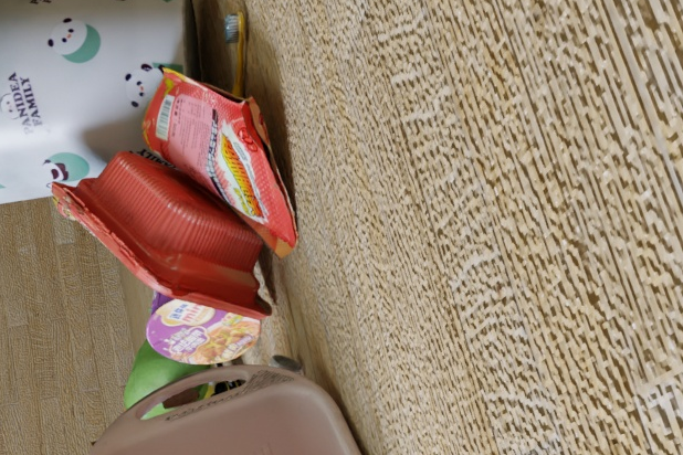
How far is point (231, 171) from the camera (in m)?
0.799
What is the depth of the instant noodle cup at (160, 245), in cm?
89.1
